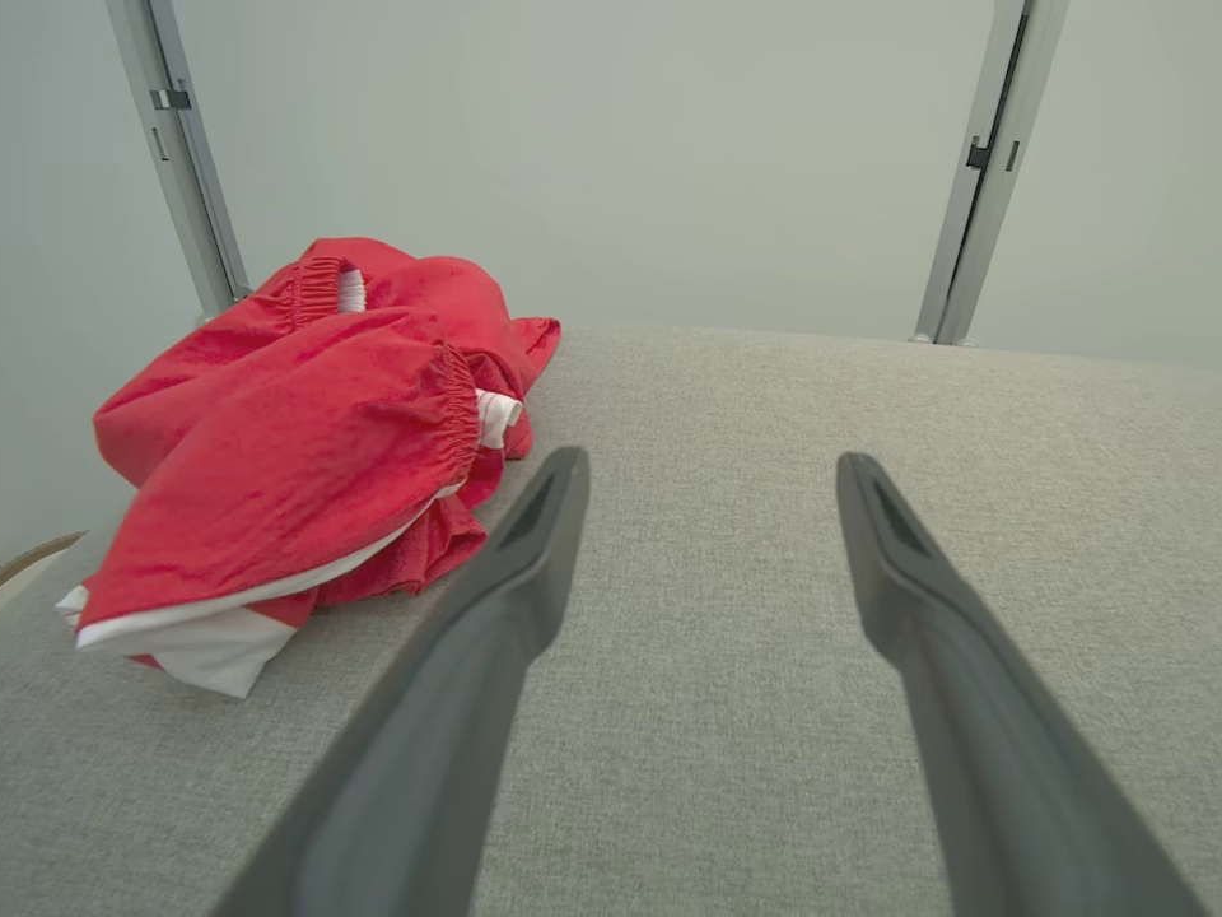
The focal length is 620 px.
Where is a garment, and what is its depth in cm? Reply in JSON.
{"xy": [312, 437], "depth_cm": 19.8}
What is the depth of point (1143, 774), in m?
0.214
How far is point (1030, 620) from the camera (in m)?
0.263
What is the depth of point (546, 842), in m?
0.192
